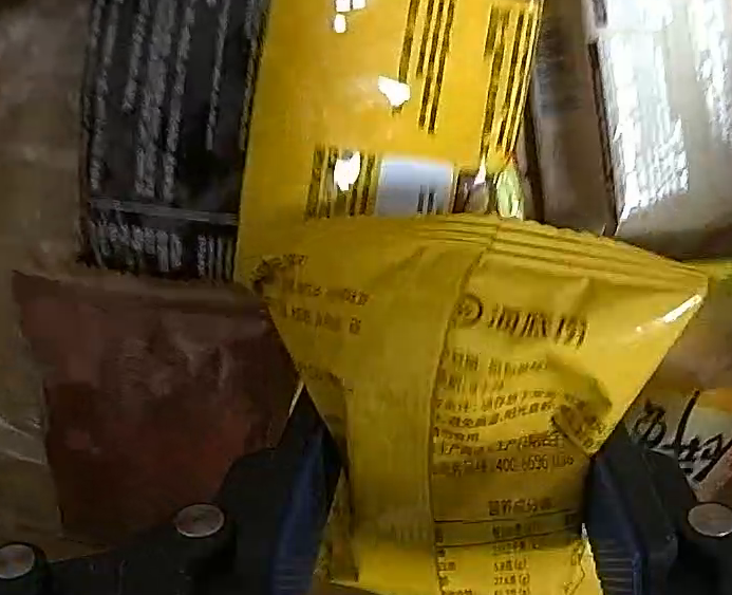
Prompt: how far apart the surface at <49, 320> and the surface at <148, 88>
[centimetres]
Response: approx. 5.9 cm

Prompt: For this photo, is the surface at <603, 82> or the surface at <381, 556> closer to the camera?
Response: the surface at <381, 556>

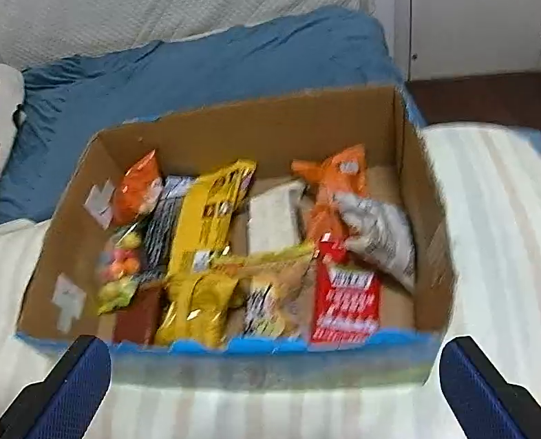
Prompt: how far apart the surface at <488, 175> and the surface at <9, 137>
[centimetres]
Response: approx. 138.0 cm

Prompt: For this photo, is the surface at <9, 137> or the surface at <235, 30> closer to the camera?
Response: the surface at <9, 137>

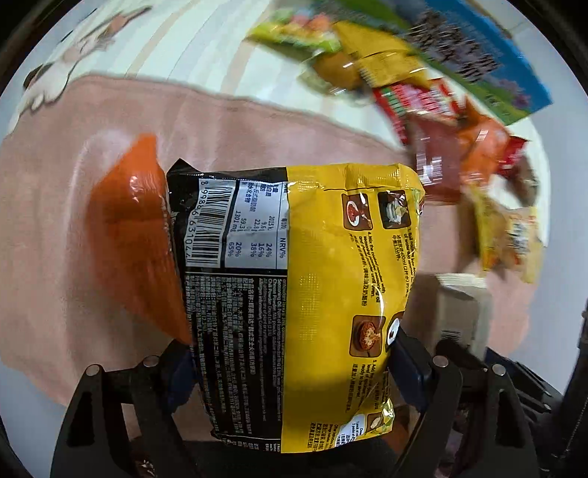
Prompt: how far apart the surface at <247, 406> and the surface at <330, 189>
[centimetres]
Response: approx. 9.7 cm

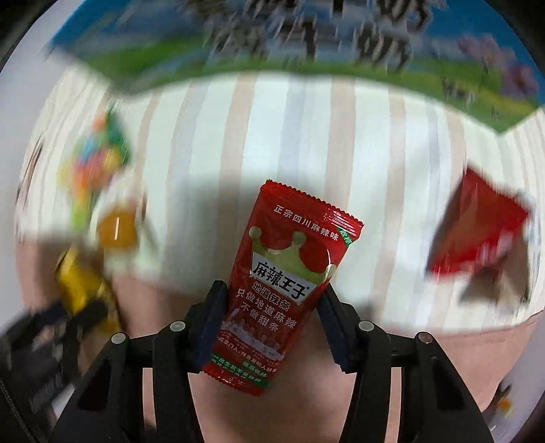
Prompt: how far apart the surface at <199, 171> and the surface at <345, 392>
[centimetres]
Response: approx. 17.8 cm

